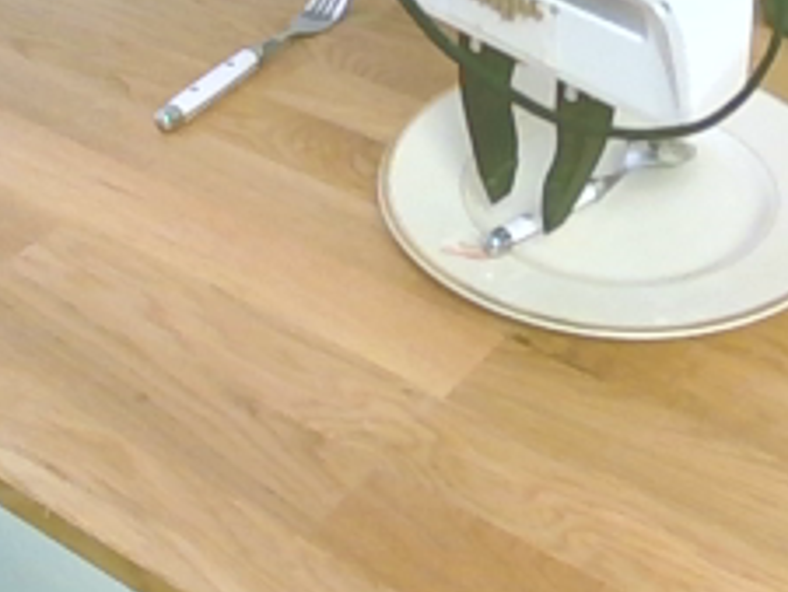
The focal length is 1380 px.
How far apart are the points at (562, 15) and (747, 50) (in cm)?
7.9
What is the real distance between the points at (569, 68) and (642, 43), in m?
0.046
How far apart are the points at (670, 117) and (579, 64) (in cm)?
4.9
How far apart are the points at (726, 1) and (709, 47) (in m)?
0.019
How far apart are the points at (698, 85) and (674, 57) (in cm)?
1.5
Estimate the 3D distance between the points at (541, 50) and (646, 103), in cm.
5.8
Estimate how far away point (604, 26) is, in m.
0.565
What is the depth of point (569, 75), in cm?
59.5
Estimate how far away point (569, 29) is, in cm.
58.1
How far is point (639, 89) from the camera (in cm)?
56.8
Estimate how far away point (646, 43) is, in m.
0.553
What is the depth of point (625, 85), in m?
0.572
